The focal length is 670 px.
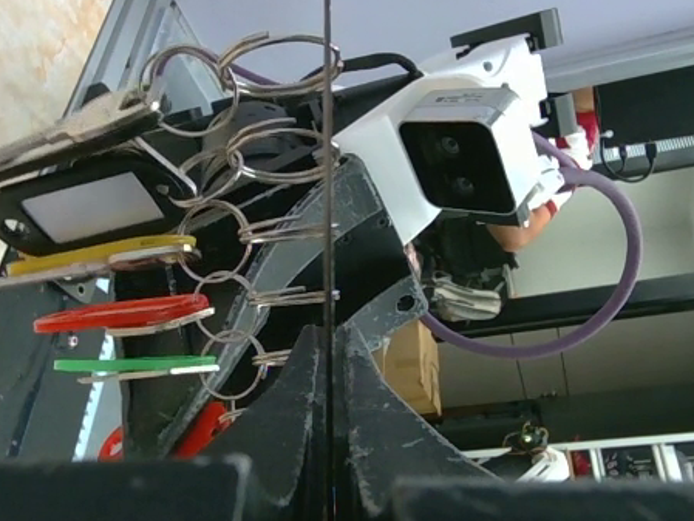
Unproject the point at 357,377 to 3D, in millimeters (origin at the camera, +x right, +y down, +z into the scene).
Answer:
(2, 18, 105)

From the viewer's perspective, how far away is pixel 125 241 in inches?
9.82

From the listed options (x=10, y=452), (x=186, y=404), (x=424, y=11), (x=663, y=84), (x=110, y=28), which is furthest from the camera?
(x=663, y=84)

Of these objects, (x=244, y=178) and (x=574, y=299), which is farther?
(x=574, y=299)

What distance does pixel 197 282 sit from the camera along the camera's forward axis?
0.240 meters

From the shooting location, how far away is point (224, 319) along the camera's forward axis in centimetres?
22.5

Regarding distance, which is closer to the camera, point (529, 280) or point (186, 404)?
point (186, 404)

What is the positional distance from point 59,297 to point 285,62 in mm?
438

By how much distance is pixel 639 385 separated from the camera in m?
4.245

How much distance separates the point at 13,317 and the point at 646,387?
14.393 feet

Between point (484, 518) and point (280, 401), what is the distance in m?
0.065

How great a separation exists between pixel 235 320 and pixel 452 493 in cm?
19.2

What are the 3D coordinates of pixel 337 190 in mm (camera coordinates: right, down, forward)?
(-4, -25, 235)

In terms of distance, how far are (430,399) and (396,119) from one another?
334.7cm

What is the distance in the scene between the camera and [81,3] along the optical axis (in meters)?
0.588

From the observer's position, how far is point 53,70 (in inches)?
21.16

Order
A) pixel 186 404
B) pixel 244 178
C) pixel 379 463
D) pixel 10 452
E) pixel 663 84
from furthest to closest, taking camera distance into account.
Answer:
pixel 663 84 → pixel 10 452 → pixel 244 178 → pixel 186 404 → pixel 379 463

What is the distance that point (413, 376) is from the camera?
11.005ft

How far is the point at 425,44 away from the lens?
80.2 centimetres

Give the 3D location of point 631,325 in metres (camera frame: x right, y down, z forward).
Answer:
(1.750, 0.398, 4.165)

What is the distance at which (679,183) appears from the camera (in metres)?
4.486

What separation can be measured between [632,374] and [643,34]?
384.4 cm

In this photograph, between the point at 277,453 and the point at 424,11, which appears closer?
the point at 277,453
